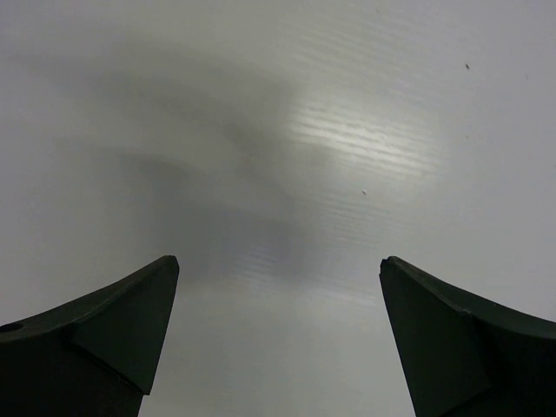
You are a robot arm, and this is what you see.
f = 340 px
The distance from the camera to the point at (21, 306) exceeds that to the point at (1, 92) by 1.4 in.
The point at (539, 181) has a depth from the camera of 8.9 in.
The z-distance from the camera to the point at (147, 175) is 8.5 in.
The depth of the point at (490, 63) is 8.1 in.
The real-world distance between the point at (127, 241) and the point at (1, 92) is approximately 4.4 in.
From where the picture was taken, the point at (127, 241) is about 8.9 in away.
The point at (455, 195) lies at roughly 8.9 in from the camera.
